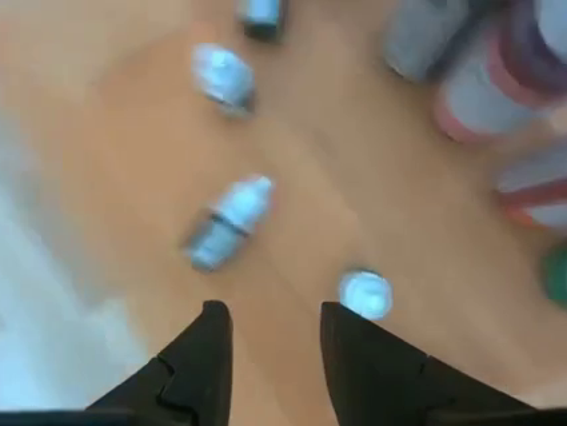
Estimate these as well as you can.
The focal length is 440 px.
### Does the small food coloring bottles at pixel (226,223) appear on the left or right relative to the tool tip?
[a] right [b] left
b

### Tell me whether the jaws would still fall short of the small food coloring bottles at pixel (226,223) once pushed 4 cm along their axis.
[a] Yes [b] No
a

